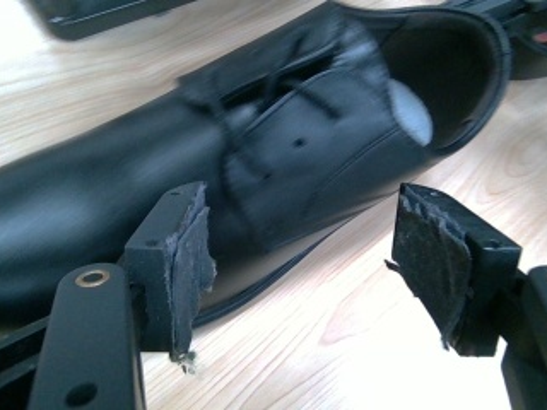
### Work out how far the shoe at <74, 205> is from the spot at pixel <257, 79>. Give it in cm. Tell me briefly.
About 8.1cm apart.

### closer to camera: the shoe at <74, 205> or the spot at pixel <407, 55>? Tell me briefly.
the shoe at <74, 205>

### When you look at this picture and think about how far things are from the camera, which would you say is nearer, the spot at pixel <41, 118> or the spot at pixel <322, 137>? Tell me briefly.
Should be the spot at pixel <322, 137>.

